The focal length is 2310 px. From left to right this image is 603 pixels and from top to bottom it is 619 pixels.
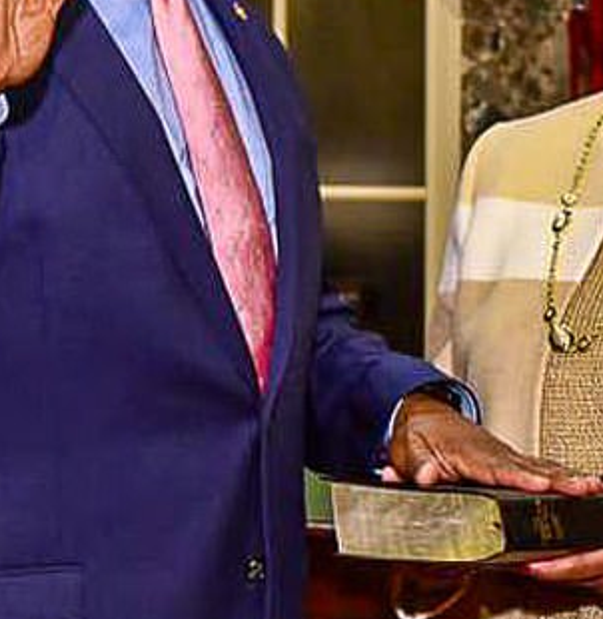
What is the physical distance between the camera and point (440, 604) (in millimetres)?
2406

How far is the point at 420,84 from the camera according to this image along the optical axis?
20.7ft

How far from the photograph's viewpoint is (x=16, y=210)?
191cm

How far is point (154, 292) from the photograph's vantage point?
1.95 metres

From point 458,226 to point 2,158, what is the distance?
814mm

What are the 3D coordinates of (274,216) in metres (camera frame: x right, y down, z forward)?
(-0.02, -0.09, 2.13)

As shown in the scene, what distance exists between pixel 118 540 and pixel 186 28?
1.60ft

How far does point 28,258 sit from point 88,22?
24cm

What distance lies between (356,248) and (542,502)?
438cm

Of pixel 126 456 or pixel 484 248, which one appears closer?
pixel 126 456

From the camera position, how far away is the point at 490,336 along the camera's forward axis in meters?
2.46

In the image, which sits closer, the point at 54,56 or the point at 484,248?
the point at 54,56

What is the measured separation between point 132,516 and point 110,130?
328 mm

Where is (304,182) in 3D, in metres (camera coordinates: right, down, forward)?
(0.00, -0.12, 2.19)

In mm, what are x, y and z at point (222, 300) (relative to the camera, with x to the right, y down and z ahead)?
(-68, -8, 1993)

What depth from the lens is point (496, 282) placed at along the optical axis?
2.50m

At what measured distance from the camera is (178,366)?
196 centimetres

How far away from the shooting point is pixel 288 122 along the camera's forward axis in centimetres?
222

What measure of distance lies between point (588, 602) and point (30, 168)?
2.58ft

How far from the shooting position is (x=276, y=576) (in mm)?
2082

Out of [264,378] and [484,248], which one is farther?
[484,248]
